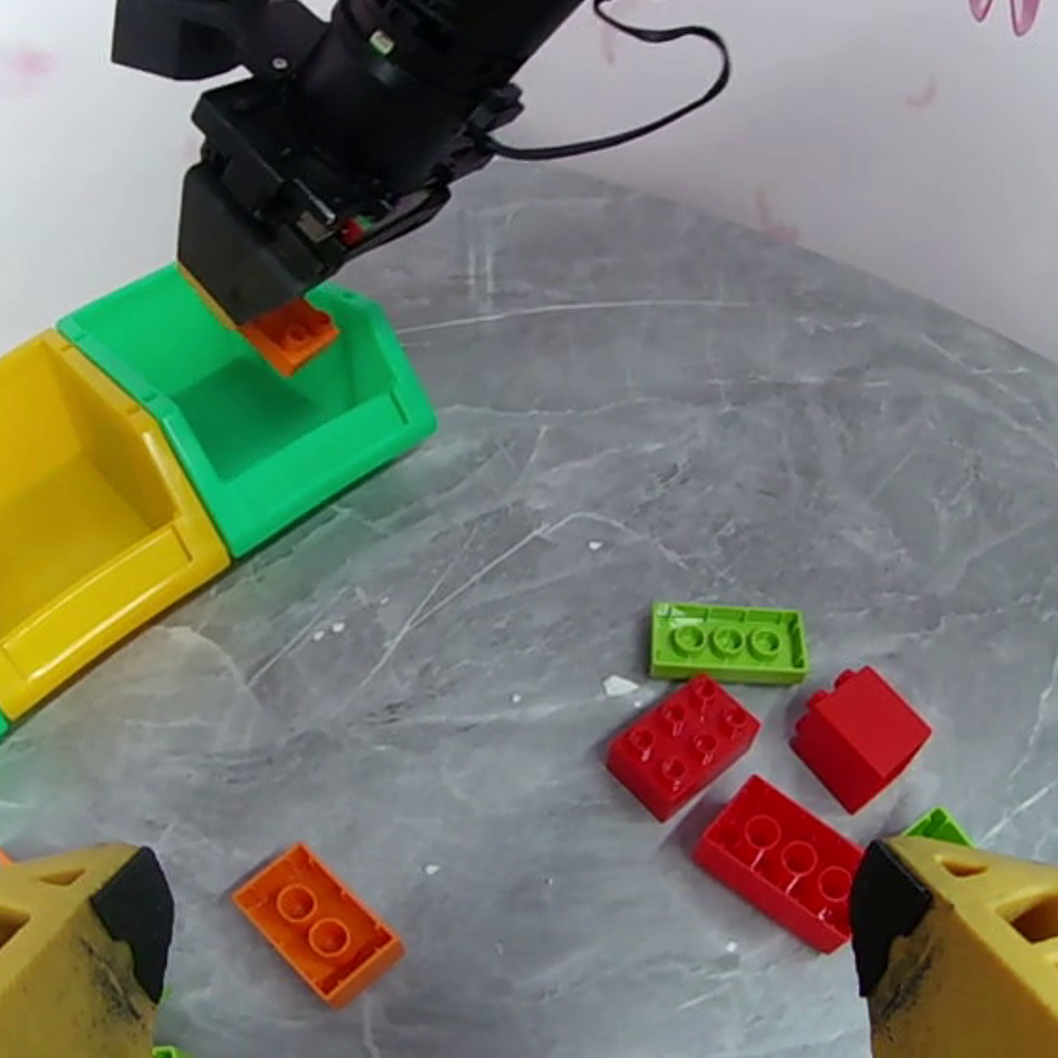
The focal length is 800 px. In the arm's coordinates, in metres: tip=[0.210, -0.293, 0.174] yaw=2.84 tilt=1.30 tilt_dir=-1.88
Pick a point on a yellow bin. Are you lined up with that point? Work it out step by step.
Yellow bin: pixel (54, 520)
Where the gripper would land, going straight down: (518, 1054)
Error right in the picture ≈ -0.245 m
Error up in the picture ≈ 0.235 m
Picture right, in the arm's axes = (cos(yaw), sin(yaw)) = (cos(2.84), sin(2.84)) = (-0.955, 0.297)
Picture up, in the arm's axes = (-sin(yaw), cos(yaw)) = (-0.297, -0.955)
Move = error right × picture right + error up × picture up = -0.245 × (-0.955, 0.297) + 0.235 × (-0.297, -0.955) = (0.164, -0.297) m
New position = tip + move = (0.210, -0.293) + (0.164, -0.297) = (0.374, -0.590) m
Distance to move = √(0.164² + (-0.297)²) = 0.339 m
Lined up (within 0.02 m)? 0.339 ≥ 0.02, so no
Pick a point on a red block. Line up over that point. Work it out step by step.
Red block: pixel (696, 730)
Where the gripper would land, going straight down: (518, 1054)
Error right in the picture ≈ 0.064 m
Error up in the picture ≈ 0.110 m
Picture right, in the arm's axes = (cos(yaw), sin(yaw)) = (cos(2.84), sin(2.84)) = (-0.955, 0.297)
Picture up, in the arm's axes = (-sin(yaw), cos(yaw)) = (-0.297, -0.955)
Move = error right × picture right + error up × picture up = 0.064 × (-0.955, 0.297) + 0.110 × (-0.297, -0.955) = (-0.094, -0.086) m
New position = tip + move = (0.210, -0.293) + (-0.094, -0.086) = (0.116, -0.379) m
Distance to move = √((-0.094)² + (-0.086)²) = 0.127 m
Lined up before moving (within 0.02 m)? 0.127 ≥ 0.02, so no
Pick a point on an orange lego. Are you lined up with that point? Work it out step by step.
Orange lego: pixel (323, 931)
Where the gripper would land, going straight down: (518, 1054)
Error right in the picture ≈ -0.062 m
Error up in the picture ≈ 0.036 m
Picture right, in the arm's axes = (cos(yaw), sin(yaw)) = (cos(2.84), sin(2.84)) = (-0.955, 0.297)
Picture up, in the arm's axes = (-sin(yaw), cos(yaw)) = (-0.297, -0.955)
Move = error right × picture right + error up × picture up = -0.062 × (-0.955, 0.297) + 0.036 × (-0.297, -0.955) = (0.049, -0.053) m
New position = tip + move = (0.210, -0.293) + (0.049, -0.053) = (0.259, -0.346) m
Distance to move = √(0.049² + (-0.053)²) = 0.072 m
Lined up (within 0.02 m)? 0.072 ≥ 0.02, so no
